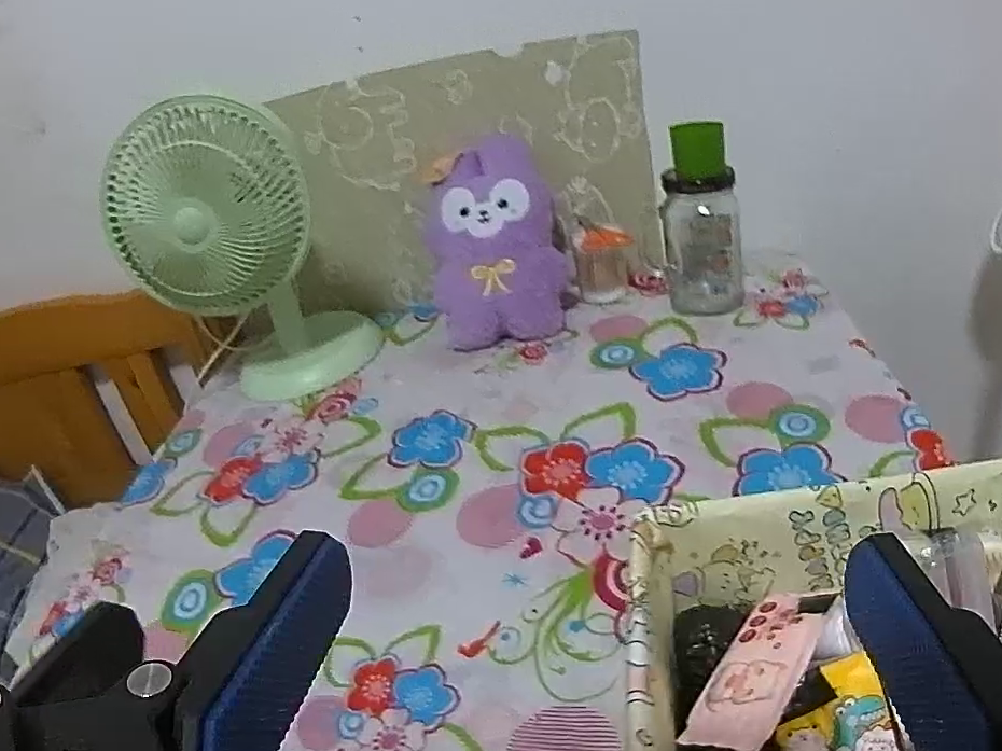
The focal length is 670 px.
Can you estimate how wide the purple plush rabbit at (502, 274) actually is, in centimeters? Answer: 12.9
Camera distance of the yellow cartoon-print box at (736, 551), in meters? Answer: 0.293
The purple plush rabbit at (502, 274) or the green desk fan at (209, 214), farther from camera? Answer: purple plush rabbit
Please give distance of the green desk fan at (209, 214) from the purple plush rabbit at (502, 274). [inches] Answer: 11.3
